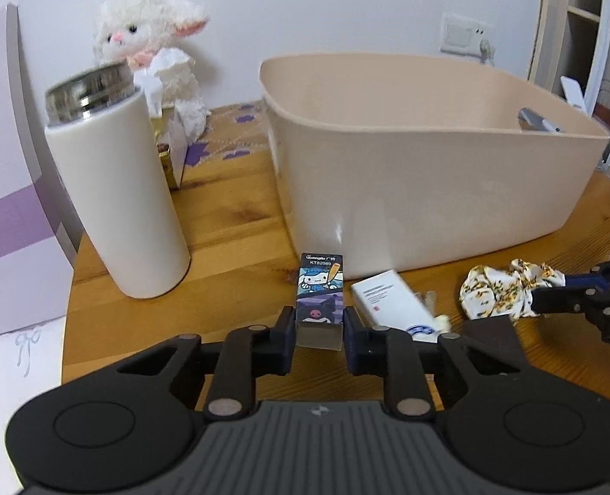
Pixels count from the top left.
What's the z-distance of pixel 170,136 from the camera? Roughly 11.3 in.
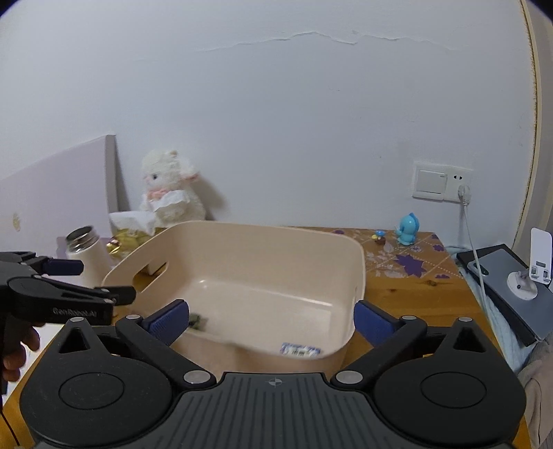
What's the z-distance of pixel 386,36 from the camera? Roughly 14.5 in.
